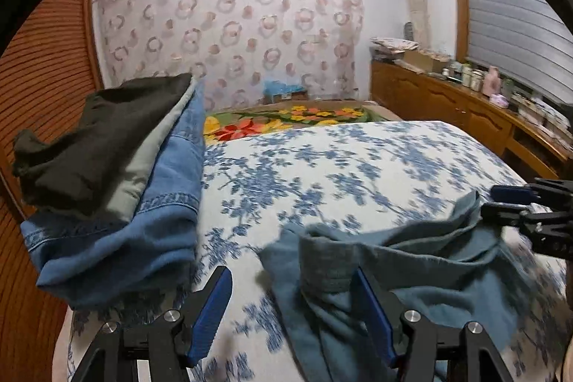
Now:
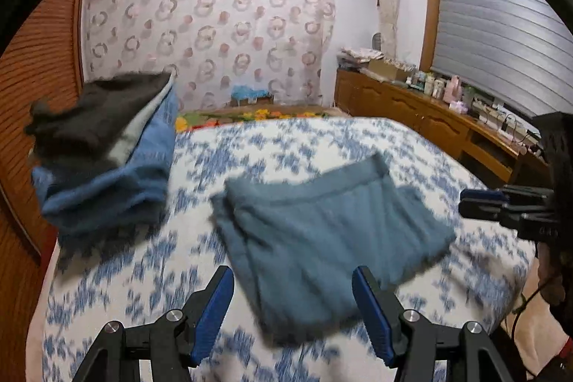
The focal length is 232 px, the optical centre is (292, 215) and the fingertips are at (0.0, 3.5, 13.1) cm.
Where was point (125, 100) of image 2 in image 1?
[135, 115]
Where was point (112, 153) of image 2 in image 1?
[112, 201]
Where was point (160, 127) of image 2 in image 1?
[181, 148]
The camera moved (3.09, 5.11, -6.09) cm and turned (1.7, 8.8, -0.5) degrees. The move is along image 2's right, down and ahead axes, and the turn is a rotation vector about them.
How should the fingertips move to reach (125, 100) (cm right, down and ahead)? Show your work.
Same point in image 1: (135, 115)
Lens distortion: too large to triangulate
Depth by eye: about 17.8 cm
Right of the camera: about -18.0 cm
Down from the camera: about -12.4 cm
Offset = (right, down, depth) - fingertips = (-18.0, -12.4, 17.8) - (0.0, 3.5, 13.1) = (-18.0, -15.9, 4.7) cm
Is that point where the fingertips would close? no
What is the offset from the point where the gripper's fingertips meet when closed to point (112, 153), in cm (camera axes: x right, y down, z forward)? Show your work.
Same point in image 1: (112, 201)
Lens distortion: too large to triangulate
Depth by eye: about 16.2 cm
Right of the camera: about -16.8 cm
Down from the camera: about -5.8 cm
Offset = (right, down, depth) - fingertips = (-16.8, -5.8, 16.2) - (0.0, 3.5, 13.1) = (-16.8, -9.3, 3.1) cm
Is that point where the fingertips would close? no
